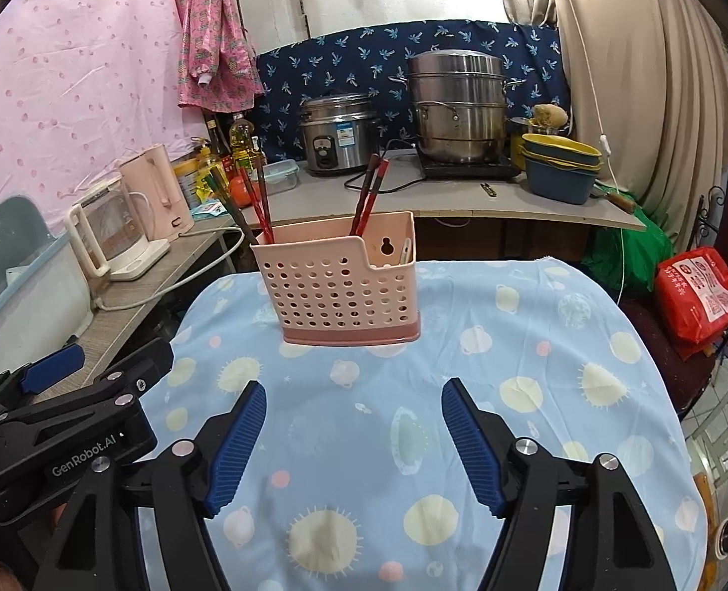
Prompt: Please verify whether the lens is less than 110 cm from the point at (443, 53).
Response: Yep

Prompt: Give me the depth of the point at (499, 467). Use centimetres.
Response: 6.1 cm

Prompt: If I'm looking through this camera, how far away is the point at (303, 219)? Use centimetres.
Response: 68.6 cm

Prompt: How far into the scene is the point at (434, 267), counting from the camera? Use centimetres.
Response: 47.9 cm

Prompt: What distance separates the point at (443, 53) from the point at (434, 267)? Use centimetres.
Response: 58.1 cm

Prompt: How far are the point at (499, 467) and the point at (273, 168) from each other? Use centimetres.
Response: 99.8 cm

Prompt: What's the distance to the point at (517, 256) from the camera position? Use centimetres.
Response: 80.3 cm

